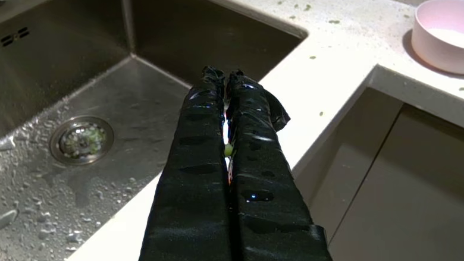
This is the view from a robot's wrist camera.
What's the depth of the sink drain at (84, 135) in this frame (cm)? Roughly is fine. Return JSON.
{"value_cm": 72}
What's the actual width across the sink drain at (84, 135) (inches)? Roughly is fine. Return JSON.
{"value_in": 4}
